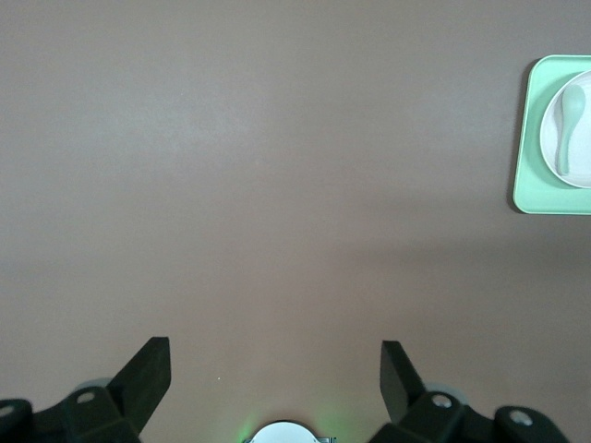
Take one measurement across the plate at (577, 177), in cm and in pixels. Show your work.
Real size ≈ 16.3 cm
Opposite edges: (565, 84), (565, 182)
Size in the image = 182 − 84 = 98 px
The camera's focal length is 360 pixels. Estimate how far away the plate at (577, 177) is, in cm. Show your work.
Distance = focal length × real size / size in the image = 360 × 16.3 / 98 = 59.9 cm
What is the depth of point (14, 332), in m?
0.687
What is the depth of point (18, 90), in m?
0.607
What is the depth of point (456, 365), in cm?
70.0
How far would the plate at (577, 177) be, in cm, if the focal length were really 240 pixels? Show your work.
Distance = focal length × real size / size in the image = 240 × 16.3 / 98 = 39.9 cm
